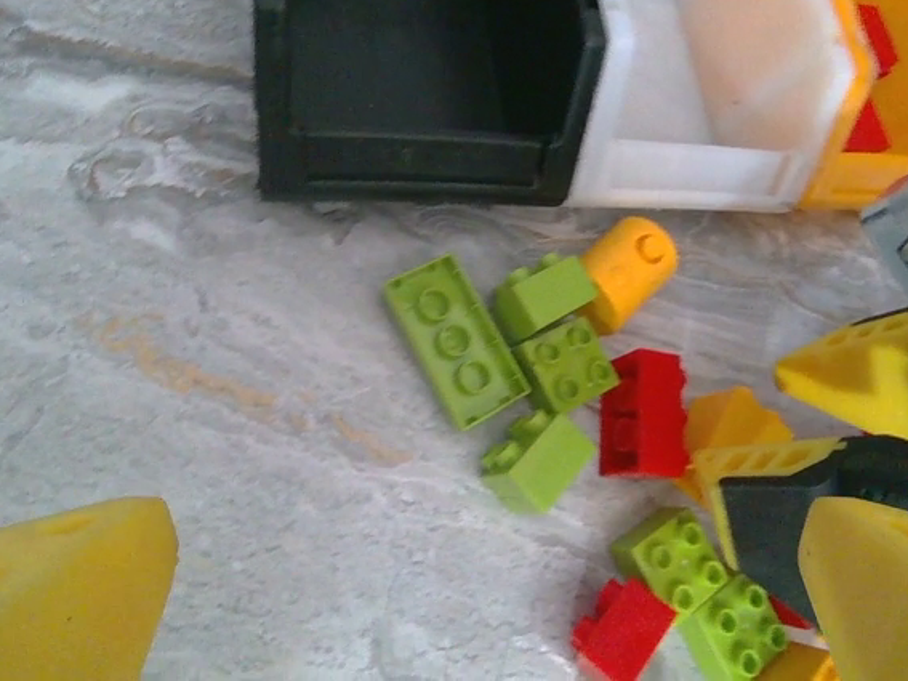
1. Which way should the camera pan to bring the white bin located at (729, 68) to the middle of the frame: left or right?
right
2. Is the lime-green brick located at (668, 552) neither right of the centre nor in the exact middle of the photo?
no
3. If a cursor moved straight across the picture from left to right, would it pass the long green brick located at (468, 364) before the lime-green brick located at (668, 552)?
yes
